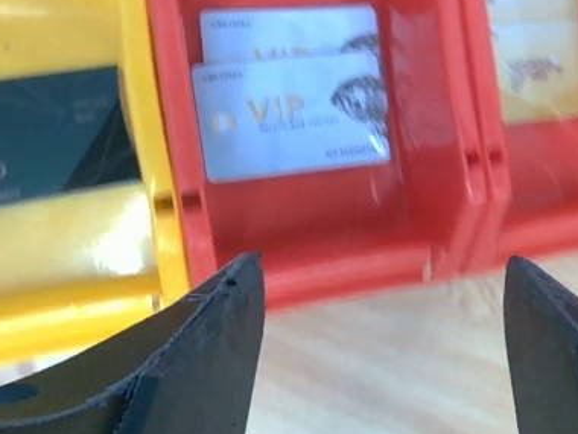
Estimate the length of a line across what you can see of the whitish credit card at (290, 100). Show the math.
Actual size ~ 5.5 cm
Edge pixels: (287, 60), (296, 172)
Apparent size = sqrt((296 - 287)**2 + (172 - 60)**2) = 112 px
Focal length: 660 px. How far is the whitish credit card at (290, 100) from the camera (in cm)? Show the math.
Distance = focal length * actual size / apparent size = 660 * 5.5 / 112 = 32.4 cm
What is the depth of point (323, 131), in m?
0.323
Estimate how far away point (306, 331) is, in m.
0.328
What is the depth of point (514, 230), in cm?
31.0
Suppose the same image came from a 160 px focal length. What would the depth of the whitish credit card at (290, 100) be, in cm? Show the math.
Distance = focal length * actual size / apparent size = 160 * 5.5 / 112 = 7.9 cm
